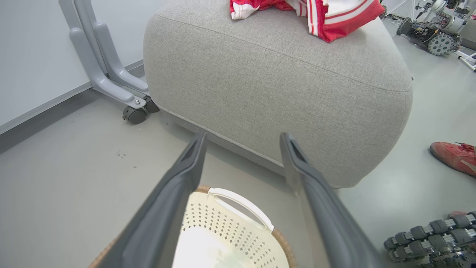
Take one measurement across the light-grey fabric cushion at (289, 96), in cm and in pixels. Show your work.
Actual size ≈ 51.5 cm
Edge pixels: (148, 83), (410, 108)
Size in pixels = √((410 - 148)² + (108 - 83)²) = 263 px
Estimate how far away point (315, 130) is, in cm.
30.6
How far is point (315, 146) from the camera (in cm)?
32.1
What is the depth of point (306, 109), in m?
0.297
